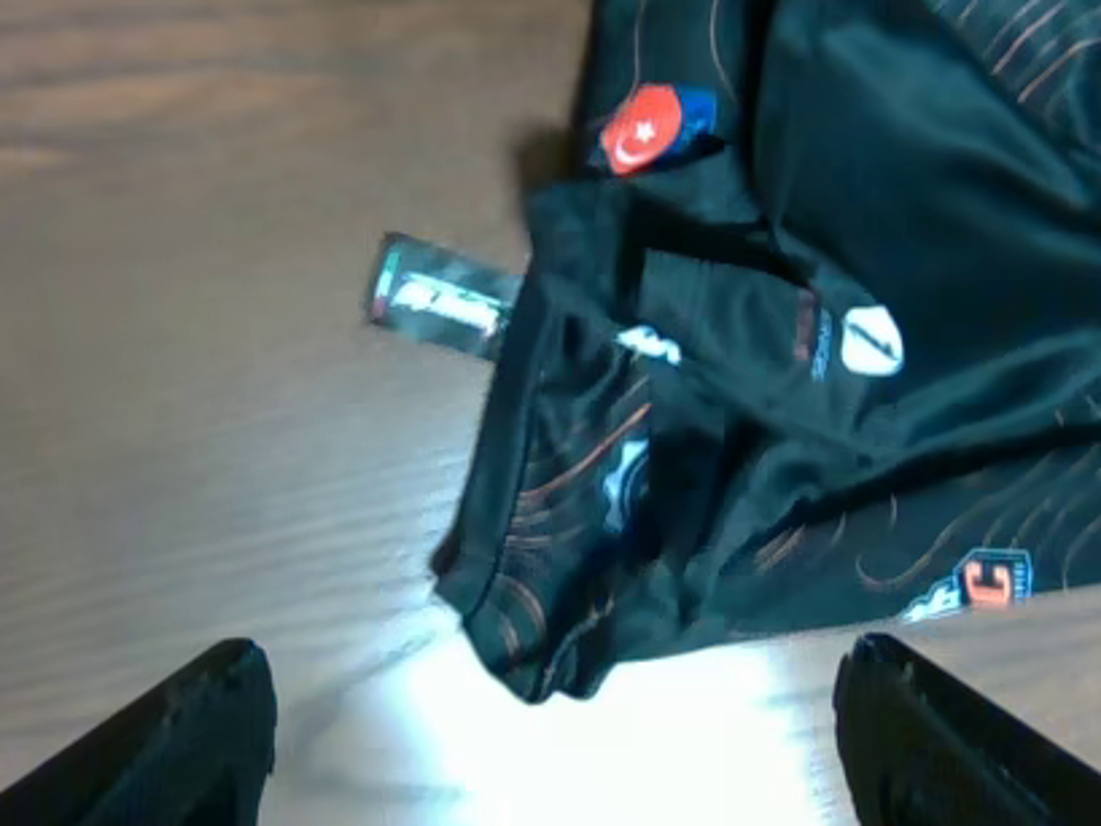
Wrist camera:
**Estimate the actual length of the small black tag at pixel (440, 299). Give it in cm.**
5 centimeters.

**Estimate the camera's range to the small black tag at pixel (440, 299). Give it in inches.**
11 inches.

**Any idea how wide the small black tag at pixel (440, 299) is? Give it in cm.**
3 centimeters.

